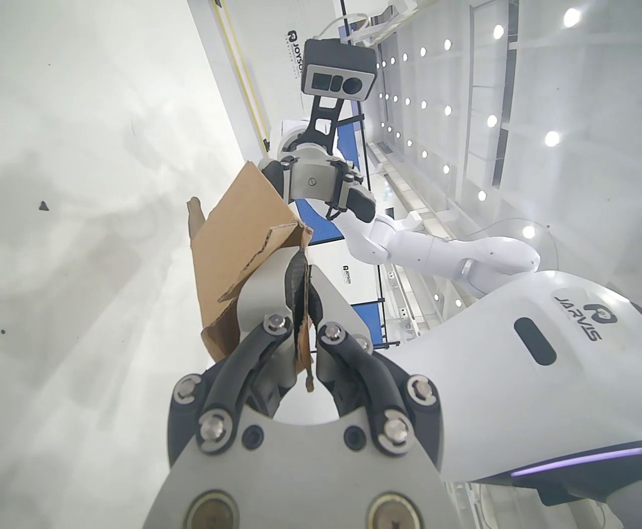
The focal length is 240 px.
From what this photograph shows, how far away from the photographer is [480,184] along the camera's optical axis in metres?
4.768

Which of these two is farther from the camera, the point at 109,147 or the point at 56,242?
the point at 109,147

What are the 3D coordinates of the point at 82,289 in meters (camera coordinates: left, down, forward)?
(0.197, 0.018, 0.201)

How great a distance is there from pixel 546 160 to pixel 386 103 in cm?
460.1

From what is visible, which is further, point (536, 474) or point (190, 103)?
point (190, 103)

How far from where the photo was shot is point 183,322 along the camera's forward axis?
32.2 cm

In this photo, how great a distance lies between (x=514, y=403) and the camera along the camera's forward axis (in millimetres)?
266

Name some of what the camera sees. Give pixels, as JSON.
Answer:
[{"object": "carton", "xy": [236, 245]}]

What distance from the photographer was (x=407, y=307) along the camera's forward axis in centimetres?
530.2

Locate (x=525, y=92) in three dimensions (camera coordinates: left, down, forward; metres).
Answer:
(-3.401, -2.750, 3.390)

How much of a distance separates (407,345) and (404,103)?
7.640 metres

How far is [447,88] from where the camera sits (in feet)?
15.914

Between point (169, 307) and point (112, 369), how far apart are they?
98 mm

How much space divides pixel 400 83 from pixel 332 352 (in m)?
8.028

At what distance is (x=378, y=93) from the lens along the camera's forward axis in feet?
21.224

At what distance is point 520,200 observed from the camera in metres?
3.982

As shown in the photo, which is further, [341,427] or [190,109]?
[190,109]

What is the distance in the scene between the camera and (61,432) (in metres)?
0.161
